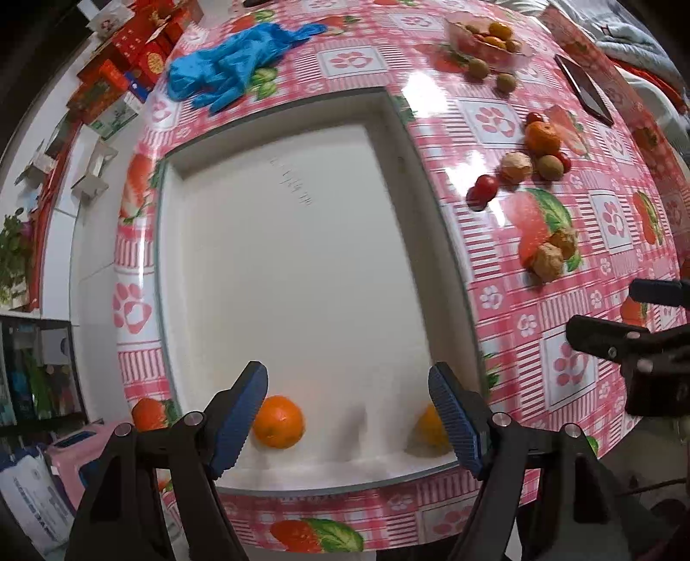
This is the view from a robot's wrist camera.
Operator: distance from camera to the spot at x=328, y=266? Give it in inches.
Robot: Looks like 7.5 inches.
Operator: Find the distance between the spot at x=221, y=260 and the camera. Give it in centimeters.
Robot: Roughly 19.8 centimeters.
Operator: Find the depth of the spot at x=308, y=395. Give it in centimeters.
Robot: That's 18.2 centimeters.
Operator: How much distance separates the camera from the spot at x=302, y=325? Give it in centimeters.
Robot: Looks like 18.8 centimeters.
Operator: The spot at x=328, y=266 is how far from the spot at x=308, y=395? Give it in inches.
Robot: About 3.8 inches.
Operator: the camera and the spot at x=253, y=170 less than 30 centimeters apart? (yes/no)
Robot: yes
